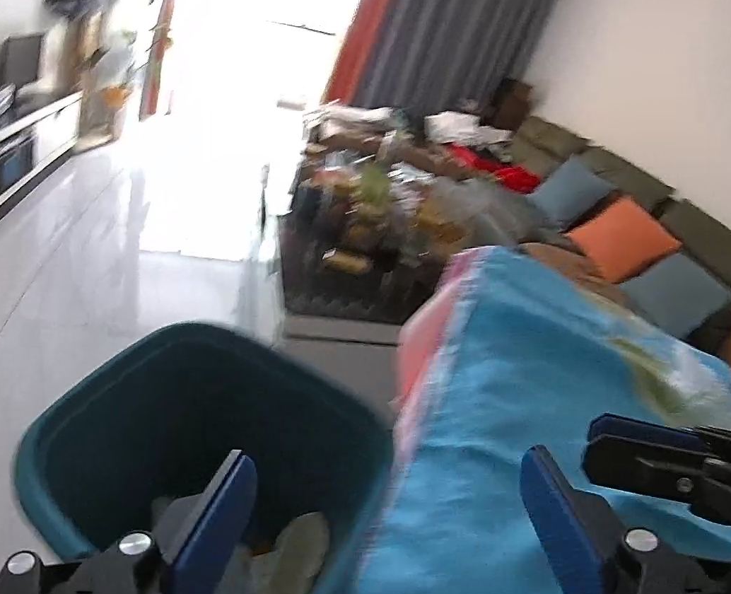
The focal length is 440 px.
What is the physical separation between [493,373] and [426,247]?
2.718ft

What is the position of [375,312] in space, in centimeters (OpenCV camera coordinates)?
(2.1, 3.3, 90.8)

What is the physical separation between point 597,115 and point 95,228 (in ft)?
10.28

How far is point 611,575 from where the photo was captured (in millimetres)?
58

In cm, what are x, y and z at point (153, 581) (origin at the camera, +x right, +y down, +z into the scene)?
(-3.9, 5.0, 5.8)

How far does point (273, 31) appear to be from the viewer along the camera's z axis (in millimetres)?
3226

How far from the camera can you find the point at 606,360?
30.4 centimetres

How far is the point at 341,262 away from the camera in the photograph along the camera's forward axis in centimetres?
101.0

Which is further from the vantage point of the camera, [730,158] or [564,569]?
[730,158]

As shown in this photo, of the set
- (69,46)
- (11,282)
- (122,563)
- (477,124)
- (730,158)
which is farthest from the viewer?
(477,124)

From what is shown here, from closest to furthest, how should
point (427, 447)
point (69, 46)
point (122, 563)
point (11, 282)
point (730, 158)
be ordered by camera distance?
point (122, 563) < point (427, 447) < point (11, 282) < point (730, 158) < point (69, 46)

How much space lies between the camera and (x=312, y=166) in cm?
133.8

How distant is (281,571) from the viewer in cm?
25.6

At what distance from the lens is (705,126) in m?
1.76

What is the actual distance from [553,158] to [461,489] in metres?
2.87

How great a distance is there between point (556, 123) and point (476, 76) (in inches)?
36.29

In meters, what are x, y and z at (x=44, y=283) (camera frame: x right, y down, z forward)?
(-1.147, -0.081, 1.236)

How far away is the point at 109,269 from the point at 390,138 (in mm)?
1295

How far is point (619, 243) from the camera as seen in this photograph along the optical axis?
6.001 feet

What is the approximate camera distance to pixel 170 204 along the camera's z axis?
198.2 cm

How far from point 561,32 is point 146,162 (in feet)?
11.18

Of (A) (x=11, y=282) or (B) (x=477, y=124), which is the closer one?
(A) (x=11, y=282)

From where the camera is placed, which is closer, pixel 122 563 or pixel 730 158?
pixel 122 563
